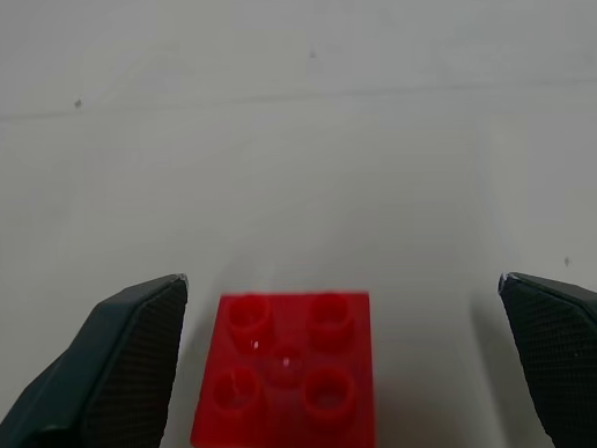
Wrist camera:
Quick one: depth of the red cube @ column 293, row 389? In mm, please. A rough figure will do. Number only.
76

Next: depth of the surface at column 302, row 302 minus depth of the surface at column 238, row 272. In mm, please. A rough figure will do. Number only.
-44

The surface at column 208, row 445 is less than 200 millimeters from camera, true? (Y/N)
Y

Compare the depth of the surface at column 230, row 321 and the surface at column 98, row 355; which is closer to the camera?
surface at column 98, row 355

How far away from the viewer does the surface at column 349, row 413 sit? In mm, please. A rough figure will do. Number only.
71

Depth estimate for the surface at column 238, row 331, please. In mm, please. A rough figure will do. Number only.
82

